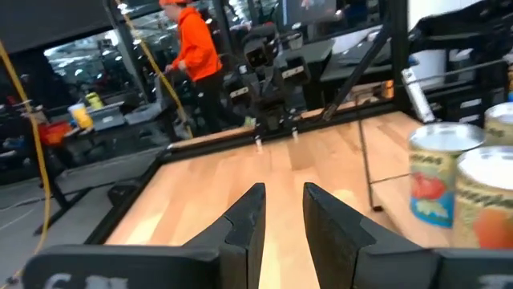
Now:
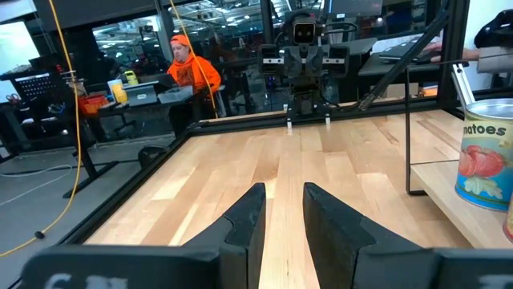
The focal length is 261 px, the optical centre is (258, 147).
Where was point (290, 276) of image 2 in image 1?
out of view
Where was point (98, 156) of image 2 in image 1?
[69, 183]
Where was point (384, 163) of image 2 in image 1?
[349, 177]
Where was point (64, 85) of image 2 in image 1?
[19, 117]
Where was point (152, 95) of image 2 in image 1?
[119, 116]
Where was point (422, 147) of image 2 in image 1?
[383, 157]
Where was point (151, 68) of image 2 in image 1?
[115, 84]
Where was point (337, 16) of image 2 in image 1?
[292, 27]
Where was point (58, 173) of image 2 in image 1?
[26, 209]
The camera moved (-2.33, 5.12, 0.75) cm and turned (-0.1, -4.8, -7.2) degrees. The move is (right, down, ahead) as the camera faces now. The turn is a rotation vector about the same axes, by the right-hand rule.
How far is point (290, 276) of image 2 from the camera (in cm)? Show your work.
Match in image 1: out of view, so can't triangulate
Estimated depth: about 27.9 cm
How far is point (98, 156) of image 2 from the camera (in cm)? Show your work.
Match in image 1: (69, 183)
Lens distortion: small
Corrected for the turn = (69, 183) rotated by (0.1, 4.8, 7.2) degrees = (98, 159)
Shift in y = 159 - 156 = 3 px, too small to triangulate
Estimated depth: about 344.5 cm
